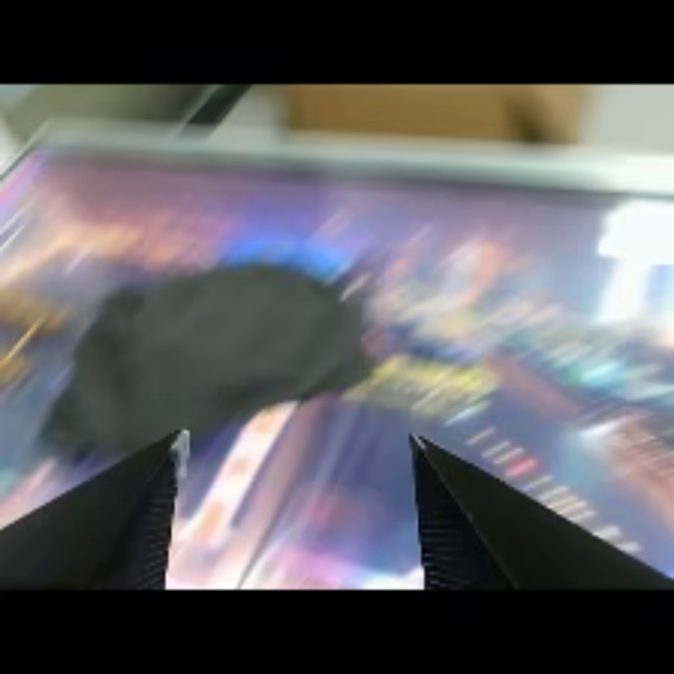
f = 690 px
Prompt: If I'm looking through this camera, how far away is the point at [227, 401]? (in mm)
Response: 797

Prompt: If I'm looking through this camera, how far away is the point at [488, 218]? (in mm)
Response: 902

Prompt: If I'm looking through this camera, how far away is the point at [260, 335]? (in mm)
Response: 825

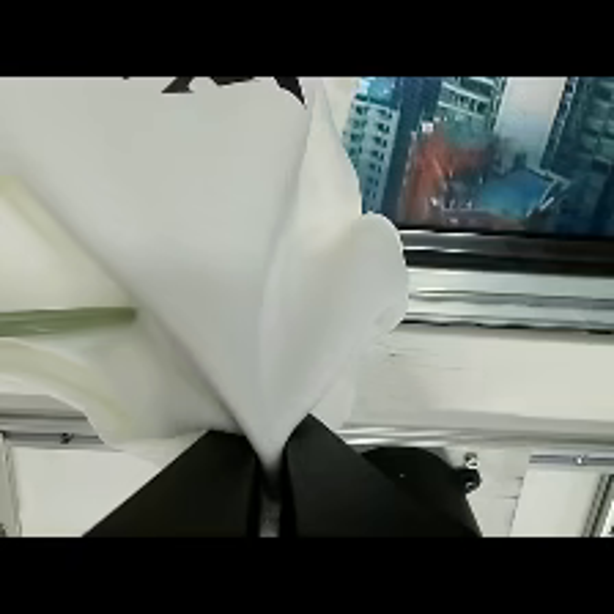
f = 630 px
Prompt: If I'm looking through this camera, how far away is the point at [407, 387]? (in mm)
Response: 442

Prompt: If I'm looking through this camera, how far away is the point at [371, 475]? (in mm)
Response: 133

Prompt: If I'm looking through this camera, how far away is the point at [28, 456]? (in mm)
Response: 468

